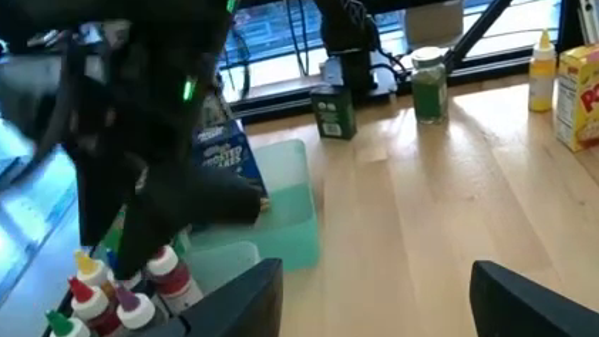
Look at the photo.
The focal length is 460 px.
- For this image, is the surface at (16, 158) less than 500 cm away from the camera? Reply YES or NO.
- YES
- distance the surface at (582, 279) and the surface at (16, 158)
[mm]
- 3327 mm
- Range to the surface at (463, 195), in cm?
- 55.6 cm
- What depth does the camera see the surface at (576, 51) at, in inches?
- 20.8 in
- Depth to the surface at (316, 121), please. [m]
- 0.741 m
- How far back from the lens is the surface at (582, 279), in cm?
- 41.4 cm
